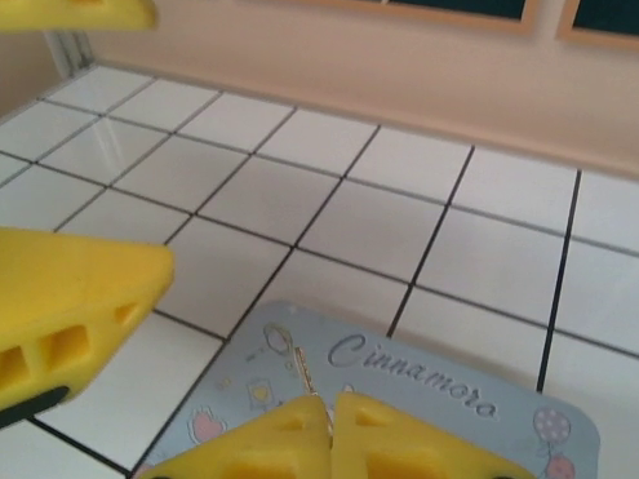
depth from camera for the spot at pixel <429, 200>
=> It's 45.0 centimetres away.
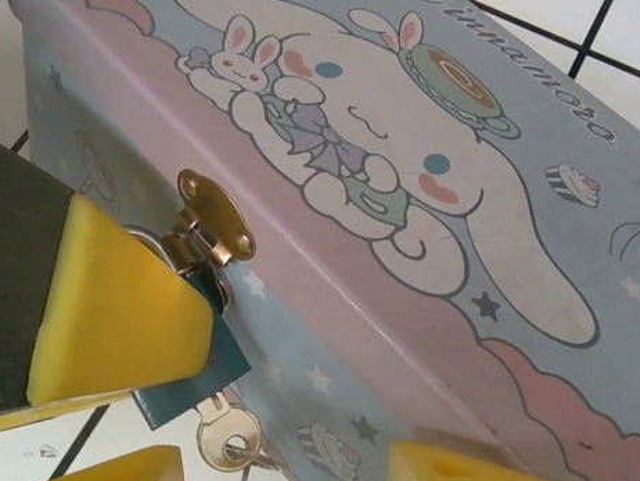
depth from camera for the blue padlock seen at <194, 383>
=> It's 11.0 centimetres away.
